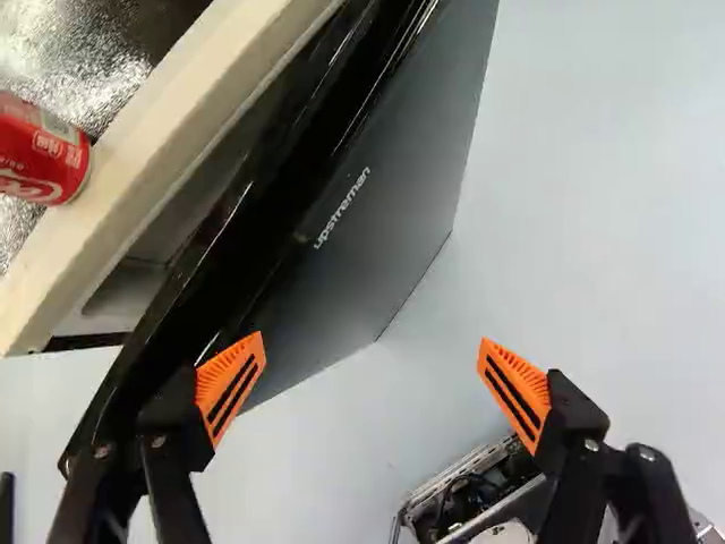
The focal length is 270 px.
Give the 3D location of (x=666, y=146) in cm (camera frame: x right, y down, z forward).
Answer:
(88.2, -41.2, 78.8)

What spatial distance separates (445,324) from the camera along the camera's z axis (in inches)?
34.53

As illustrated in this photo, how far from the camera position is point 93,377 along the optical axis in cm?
118.4

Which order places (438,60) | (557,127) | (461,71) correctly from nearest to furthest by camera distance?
(438,60)
(461,71)
(557,127)

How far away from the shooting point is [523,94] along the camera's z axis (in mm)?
899

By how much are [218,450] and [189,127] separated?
120.5 centimetres

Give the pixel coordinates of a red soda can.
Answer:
(40,153)

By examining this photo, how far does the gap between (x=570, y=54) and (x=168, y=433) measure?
1.34 meters

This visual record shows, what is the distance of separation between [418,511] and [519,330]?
592 mm

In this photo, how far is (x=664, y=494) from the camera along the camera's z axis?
8.4cm

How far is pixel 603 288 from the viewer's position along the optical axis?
0.79m

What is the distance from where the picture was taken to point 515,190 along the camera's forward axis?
87.4cm

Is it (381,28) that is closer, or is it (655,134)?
(381,28)

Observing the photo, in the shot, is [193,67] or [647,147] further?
[647,147]

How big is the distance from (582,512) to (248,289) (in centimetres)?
18.5

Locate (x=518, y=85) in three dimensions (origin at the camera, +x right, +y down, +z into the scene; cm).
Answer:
(48.8, -67.0, 90.6)

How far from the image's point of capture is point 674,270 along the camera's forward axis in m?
0.75

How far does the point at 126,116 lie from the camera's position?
6.79 inches
